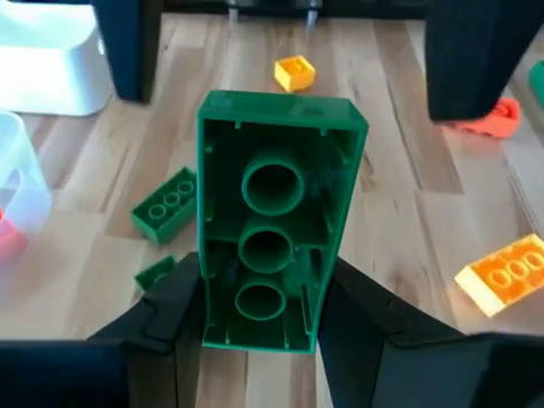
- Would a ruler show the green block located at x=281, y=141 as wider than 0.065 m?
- no
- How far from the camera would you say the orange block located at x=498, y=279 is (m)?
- approximately 0.245 m
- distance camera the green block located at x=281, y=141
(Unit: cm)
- approximately 8.0 cm
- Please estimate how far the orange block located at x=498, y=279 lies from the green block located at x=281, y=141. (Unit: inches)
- approximately 9.7 in
